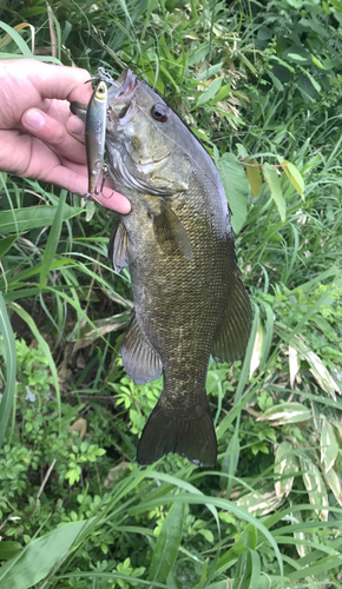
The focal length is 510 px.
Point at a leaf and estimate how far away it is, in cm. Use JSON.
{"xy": [43, 348], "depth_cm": 45.5}
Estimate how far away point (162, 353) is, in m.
0.390
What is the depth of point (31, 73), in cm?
35.1
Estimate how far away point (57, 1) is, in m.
0.495
